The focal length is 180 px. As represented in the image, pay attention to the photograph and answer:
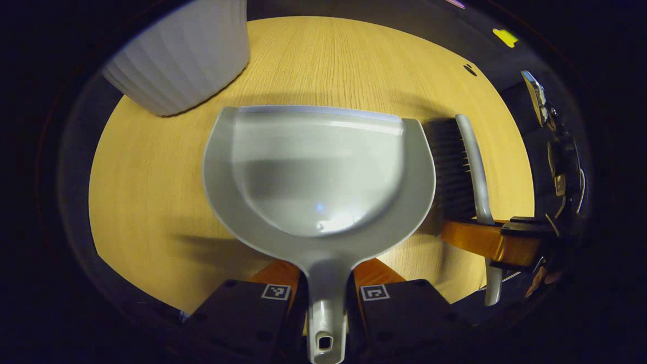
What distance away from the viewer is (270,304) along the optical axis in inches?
2.42

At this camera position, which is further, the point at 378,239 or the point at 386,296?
the point at 378,239

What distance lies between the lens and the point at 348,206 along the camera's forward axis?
0.16 m

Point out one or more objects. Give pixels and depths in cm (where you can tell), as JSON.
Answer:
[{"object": "wooden desktop", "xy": [154, 170]}, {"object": "white ribbed garbage bin", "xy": [184, 54]}, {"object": "pale grey dustpan", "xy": [317, 170], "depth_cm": 16.2}, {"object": "small broom", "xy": [467, 165]}]

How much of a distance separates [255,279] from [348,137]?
0.16 meters

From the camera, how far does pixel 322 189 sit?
0.528 feet

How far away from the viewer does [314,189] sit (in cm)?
16.0

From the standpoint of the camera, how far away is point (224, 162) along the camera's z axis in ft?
0.47

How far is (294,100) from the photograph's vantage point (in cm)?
16.2

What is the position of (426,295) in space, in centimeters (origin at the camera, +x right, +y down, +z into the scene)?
(5.2, 6.4, 6.0)

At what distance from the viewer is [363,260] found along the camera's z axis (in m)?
0.11

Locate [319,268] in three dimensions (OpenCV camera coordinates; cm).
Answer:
(-0.3, 6.9, 11.1)

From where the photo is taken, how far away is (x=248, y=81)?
0.16m

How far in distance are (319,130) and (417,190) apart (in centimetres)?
11.4

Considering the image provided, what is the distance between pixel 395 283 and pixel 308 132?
0.15 meters

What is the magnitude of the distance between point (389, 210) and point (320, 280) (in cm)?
9.5

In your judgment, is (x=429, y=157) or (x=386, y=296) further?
(x=429, y=157)
